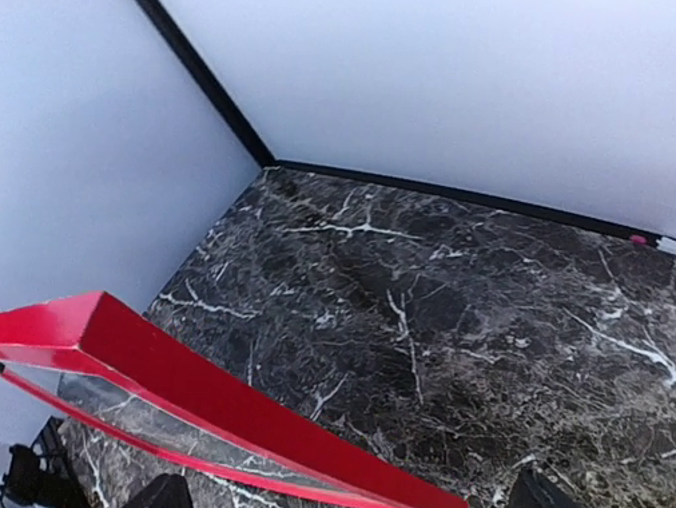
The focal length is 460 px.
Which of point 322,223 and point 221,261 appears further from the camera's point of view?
point 221,261

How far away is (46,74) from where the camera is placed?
64.6 centimetres

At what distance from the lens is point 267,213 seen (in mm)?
841

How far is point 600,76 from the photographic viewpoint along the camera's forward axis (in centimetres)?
37.3

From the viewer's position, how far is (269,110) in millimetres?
840

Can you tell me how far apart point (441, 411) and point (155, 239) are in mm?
662

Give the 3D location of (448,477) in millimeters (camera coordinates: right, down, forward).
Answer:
(107, 218, 402)

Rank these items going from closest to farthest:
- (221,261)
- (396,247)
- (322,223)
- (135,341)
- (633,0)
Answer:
(135,341)
(633,0)
(396,247)
(322,223)
(221,261)

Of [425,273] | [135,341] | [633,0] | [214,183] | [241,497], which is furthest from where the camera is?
[214,183]

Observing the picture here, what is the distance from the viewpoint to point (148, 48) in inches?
30.24

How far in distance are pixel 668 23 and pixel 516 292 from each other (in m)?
0.331

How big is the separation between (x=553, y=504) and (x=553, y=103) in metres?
0.463

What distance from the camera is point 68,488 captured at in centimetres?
60.3

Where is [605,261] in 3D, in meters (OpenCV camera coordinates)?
(0.307, 0.006, 0.464)

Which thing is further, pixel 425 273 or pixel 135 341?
pixel 425 273

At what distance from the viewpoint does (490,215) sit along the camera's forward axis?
0.589 m

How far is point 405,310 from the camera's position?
557 millimetres

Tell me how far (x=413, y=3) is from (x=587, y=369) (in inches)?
16.89

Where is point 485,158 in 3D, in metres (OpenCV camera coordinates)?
(0.196, -0.128, 0.580)

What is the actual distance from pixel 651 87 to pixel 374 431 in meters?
0.453

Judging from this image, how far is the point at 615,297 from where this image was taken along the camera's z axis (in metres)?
0.433

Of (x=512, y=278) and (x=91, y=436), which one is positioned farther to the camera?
(x=91, y=436)

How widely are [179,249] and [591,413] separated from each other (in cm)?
80.4
